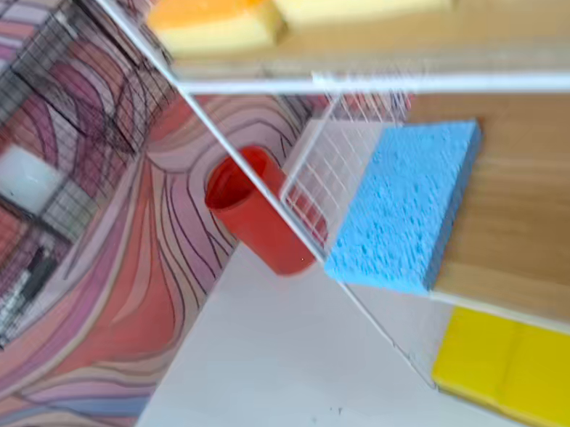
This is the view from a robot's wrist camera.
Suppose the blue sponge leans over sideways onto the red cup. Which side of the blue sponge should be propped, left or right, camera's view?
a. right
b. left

b

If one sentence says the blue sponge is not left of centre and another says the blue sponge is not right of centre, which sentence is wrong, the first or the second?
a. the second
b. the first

a

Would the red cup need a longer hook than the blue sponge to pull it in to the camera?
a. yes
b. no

a

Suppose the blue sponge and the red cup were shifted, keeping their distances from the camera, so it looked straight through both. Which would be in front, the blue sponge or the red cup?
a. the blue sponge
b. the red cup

a

